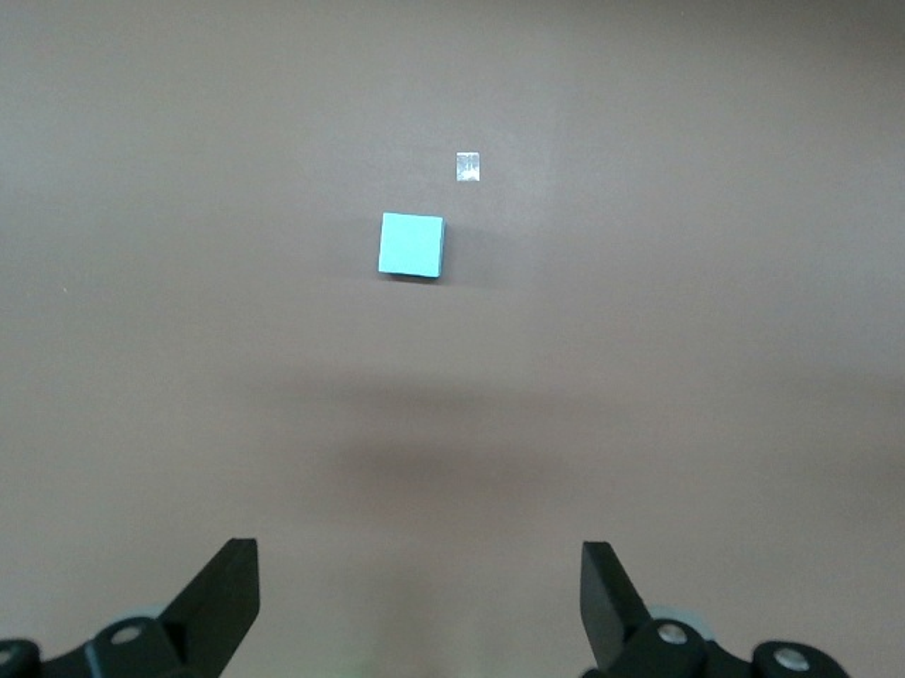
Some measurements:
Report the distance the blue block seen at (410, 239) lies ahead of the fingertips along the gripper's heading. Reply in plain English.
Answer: Projected onto the approach axis, the distance from the fingertips to the blue block seen at (410, 239) comes to 40.4 centimeters.
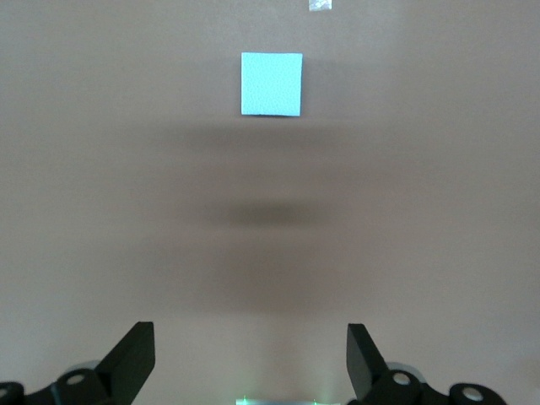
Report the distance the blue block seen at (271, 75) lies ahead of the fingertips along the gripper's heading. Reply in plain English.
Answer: Projected onto the approach axis, the distance from the fingertips to the blue block seen at (271, 75) comes to 18.2 centimeters.
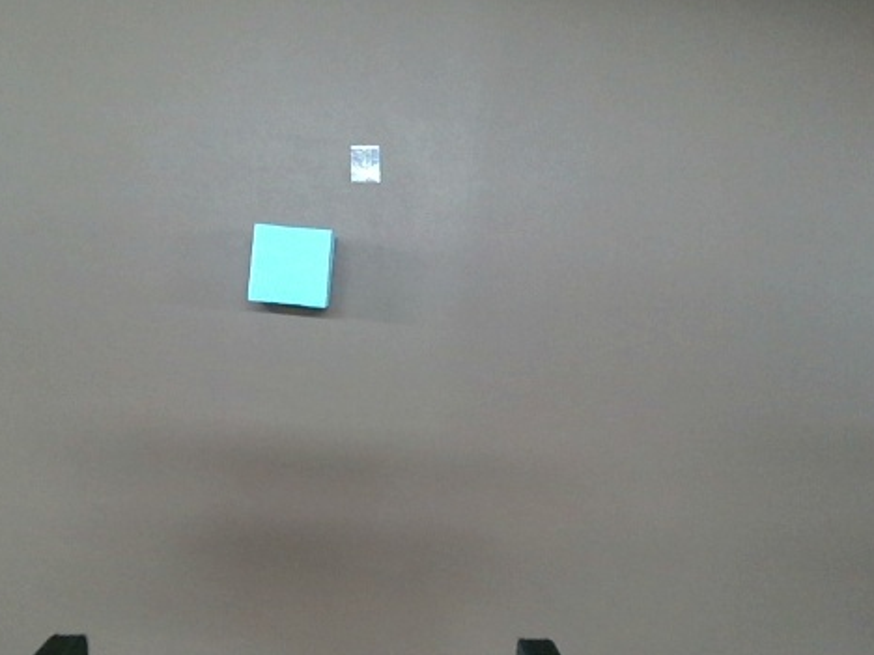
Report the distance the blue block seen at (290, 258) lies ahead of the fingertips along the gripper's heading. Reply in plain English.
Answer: Projected onto the approach axis, the distance from the fingertips to the blue block seen at (290, 258) comes to 40.8 centimeters.
